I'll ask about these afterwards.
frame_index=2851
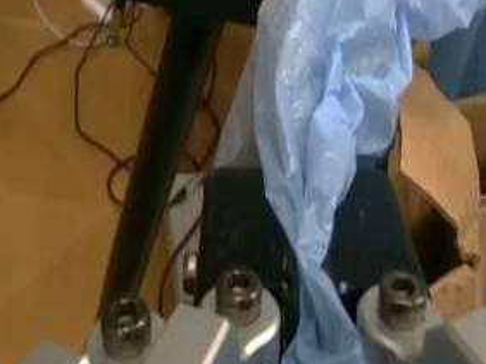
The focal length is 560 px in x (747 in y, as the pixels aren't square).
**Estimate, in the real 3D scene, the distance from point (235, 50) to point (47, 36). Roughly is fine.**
approximately 0.5 m

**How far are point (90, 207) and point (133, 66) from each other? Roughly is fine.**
approximately 0.3 m

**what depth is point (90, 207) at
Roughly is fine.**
approximately 1.1 m

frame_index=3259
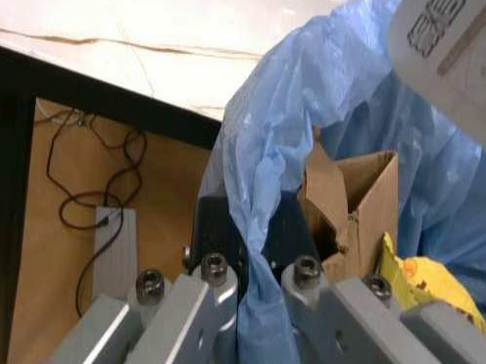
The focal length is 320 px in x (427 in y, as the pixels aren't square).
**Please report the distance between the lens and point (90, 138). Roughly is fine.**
approximately 1.2 m

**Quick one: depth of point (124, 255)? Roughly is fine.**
approximately 1.0 m

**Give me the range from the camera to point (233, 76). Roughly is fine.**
approximately 0.4 m

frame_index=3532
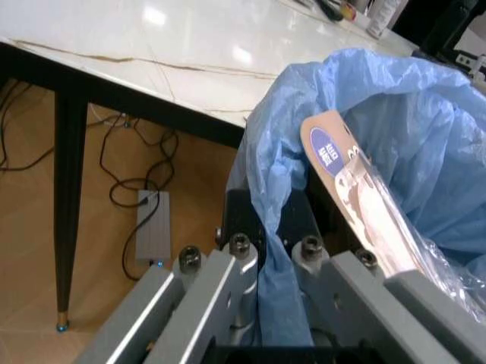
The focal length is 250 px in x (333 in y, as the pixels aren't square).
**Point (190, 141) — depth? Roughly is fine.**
approximately 1.4 m

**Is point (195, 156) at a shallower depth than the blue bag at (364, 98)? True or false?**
false

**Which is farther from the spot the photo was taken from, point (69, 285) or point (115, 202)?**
point (115, 202)

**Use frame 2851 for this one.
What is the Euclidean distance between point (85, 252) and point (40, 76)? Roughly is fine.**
approximately 0.4 m

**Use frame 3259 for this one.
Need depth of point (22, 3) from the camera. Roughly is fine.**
approximately 0.3 m

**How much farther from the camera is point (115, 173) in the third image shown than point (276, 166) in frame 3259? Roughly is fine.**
1.0 m

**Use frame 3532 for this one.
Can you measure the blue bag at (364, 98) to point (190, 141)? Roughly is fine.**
approximately 1.3 m

